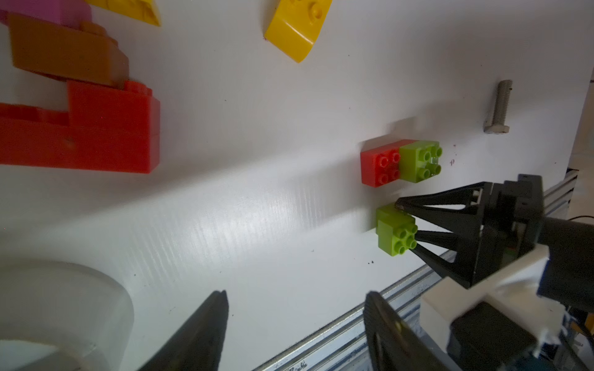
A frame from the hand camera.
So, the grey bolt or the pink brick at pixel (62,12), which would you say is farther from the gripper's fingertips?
the grey bolt

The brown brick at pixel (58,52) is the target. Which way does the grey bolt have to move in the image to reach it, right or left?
left

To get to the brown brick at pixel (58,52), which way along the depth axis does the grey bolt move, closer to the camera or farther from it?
closer

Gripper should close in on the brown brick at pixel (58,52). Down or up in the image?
up

